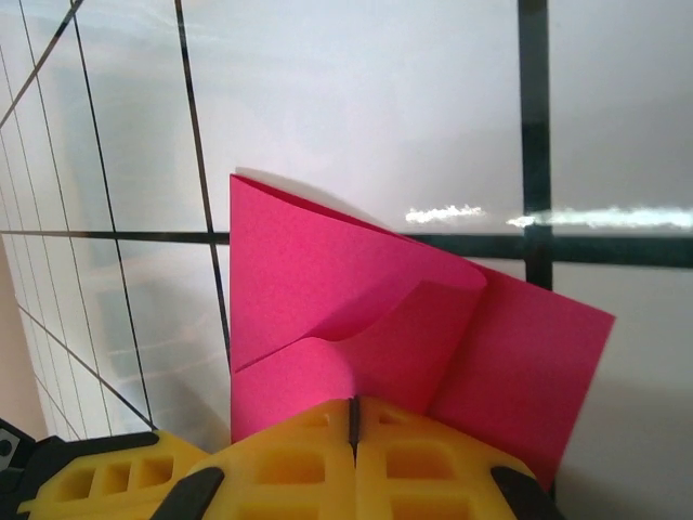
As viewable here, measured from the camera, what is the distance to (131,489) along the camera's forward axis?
0.132 meters

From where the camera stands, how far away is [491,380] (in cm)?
7.0

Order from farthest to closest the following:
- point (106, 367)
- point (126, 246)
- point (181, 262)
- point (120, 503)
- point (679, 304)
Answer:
point (106, 367) > point (126, 246) > point (181, 262) > point (120, 503) > point (679, 304)

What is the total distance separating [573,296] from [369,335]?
0.130ft

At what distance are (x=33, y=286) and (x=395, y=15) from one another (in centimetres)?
51.1

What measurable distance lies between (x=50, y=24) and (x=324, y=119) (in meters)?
0.215

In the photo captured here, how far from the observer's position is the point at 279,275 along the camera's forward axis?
0.106 metres

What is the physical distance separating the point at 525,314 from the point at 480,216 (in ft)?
0.054

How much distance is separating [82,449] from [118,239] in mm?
97

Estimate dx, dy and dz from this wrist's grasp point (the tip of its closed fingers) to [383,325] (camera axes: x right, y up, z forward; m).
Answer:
(0.005, 0.023, -0.010)

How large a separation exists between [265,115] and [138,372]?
174 mm

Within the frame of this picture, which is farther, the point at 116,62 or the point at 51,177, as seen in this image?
the point at 51,177

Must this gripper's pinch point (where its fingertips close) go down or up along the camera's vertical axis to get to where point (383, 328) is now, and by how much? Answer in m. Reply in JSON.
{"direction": "up", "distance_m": 0.022}

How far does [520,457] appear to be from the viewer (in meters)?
0.069

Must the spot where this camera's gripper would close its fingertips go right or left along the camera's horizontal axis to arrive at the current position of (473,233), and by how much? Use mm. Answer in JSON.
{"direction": "right", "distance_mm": 18}

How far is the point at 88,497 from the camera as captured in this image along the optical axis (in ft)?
0.423

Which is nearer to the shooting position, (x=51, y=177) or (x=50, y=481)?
(x=50, y=481)

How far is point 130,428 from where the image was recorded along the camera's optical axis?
257 mm

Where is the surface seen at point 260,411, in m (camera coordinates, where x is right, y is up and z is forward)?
(-0.025, -0.044, 0.127)

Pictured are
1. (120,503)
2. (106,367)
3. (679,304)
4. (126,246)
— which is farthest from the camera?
(106,367)

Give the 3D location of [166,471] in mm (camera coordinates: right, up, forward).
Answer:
(-60, -69, 142)

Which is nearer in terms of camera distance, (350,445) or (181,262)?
(350,445)

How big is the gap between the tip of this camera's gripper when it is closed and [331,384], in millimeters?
10

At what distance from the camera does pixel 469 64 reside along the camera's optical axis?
0.063 meters

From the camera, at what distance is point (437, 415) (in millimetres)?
79

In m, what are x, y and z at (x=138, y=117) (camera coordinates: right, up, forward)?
(-0.077, 0.054, 0.156)

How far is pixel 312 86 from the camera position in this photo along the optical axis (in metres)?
0.088
